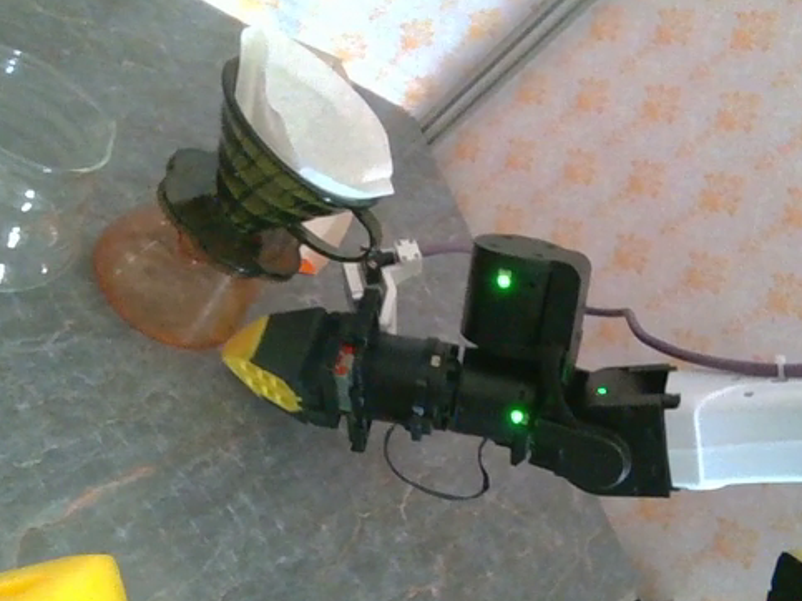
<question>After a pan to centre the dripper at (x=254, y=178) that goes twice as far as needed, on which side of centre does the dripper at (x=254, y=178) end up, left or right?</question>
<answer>right</answer>
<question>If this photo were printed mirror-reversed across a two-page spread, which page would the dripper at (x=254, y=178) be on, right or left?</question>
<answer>right</answer>
